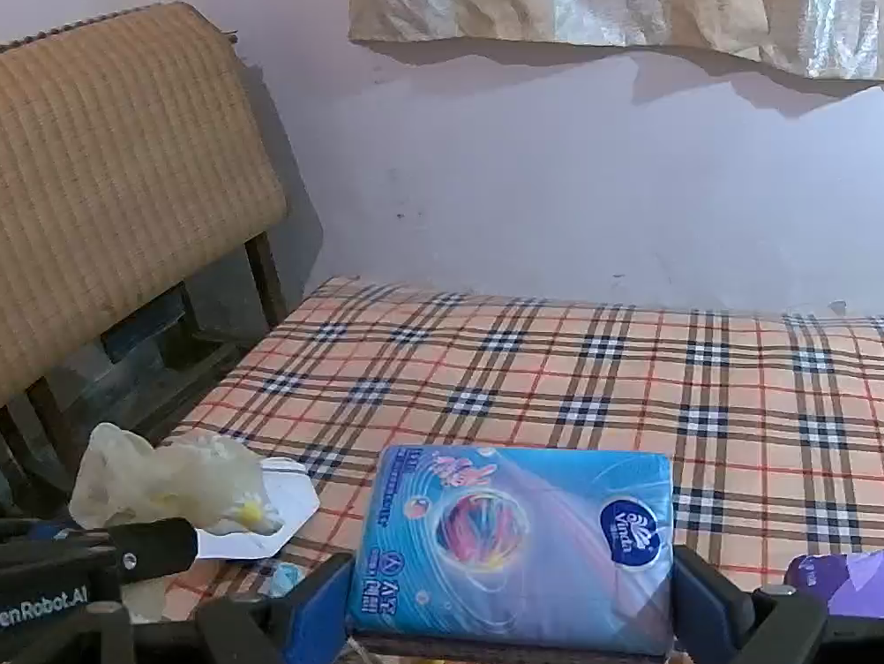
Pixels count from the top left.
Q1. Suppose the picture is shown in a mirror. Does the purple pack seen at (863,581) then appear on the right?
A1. no

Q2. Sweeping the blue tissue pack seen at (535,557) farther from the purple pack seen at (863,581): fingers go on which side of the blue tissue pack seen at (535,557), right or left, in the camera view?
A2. right

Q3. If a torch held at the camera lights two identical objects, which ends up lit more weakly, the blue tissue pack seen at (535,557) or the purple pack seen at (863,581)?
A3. the purple pack

